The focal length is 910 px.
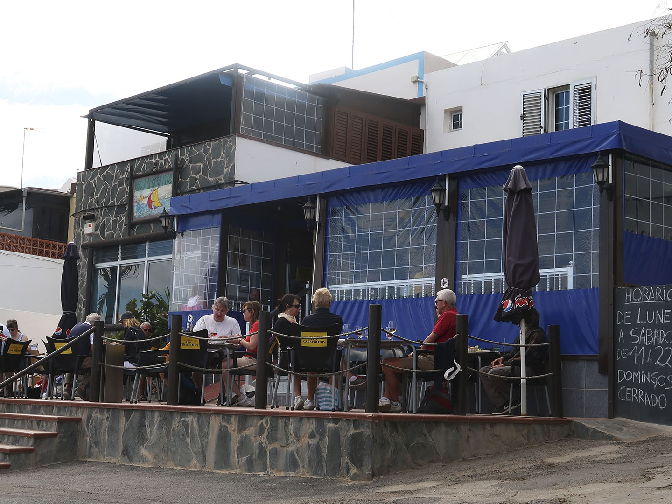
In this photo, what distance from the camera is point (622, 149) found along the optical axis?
1031 centimetres

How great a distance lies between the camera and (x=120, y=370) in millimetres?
11286

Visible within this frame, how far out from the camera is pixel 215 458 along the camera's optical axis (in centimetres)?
932

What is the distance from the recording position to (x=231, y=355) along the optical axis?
1091 centimetres

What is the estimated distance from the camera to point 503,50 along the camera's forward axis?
79.7 ft

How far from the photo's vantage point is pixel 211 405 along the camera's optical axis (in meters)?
10.5

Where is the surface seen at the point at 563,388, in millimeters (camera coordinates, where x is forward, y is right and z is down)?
(10403, 2581, 1552)

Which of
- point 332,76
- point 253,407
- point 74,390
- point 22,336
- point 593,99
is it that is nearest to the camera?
point 253,407

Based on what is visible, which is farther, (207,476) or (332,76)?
(332,76)

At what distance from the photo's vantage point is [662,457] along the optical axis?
794cm

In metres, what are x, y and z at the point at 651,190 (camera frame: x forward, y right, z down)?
(10.92, 3.74, -0.73)

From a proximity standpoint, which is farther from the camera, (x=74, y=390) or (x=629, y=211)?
(x=74, y=390)

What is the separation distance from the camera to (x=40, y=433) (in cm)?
1069

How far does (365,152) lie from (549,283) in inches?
370

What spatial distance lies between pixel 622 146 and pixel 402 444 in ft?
14.3

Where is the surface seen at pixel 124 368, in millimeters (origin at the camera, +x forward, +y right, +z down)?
(11273, -2644, 1460)

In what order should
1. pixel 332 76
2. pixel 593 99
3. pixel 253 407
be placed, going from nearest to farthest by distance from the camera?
pixel 253 407, pixel 593 99, pixel 332 76

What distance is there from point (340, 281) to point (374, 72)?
11.7m

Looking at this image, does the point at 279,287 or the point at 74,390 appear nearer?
the point at 74,390

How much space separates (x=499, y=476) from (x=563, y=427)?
7.76 ft

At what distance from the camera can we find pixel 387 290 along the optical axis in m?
12.6

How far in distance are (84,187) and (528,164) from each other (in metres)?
12.5

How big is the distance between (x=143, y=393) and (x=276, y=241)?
14.6ft
